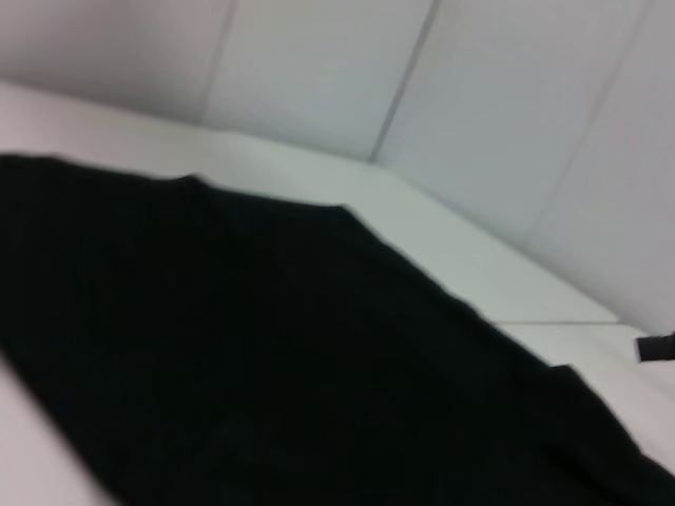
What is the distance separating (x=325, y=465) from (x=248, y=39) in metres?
0.843

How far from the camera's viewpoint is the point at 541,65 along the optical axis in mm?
1107

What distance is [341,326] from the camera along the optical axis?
54.4 centimetres

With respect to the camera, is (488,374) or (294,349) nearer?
(294,349)

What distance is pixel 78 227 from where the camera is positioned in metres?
0.516

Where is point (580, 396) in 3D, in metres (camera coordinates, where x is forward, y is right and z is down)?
(0.585, 0.225, 0.127)

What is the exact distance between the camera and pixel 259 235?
65.4 cm

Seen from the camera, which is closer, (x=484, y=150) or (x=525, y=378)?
(x=525, y=378)

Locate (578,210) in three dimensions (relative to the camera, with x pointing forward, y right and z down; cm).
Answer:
(106.1, 40.7, -7.6)

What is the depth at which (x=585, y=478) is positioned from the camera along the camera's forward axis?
48.0 cm

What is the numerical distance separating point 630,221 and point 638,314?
14.4cm

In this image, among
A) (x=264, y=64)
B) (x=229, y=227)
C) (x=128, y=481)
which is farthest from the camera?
(x=264, y=64)

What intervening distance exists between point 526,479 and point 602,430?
0.434 ft

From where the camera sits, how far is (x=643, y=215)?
0.990m

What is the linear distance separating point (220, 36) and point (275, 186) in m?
0.325

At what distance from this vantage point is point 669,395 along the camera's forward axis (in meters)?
0.729

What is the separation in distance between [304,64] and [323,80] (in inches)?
2.07

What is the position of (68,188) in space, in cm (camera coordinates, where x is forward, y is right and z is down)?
(57.5, -23.3, -6.1)

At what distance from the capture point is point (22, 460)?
0.966ft

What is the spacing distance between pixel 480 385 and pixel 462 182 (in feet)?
2.374

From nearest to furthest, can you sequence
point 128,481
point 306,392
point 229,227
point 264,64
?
point 128,481
point 306,392
point 229,227
point 264,64

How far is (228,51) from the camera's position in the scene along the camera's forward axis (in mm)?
1046

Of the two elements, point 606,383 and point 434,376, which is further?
point 606,383
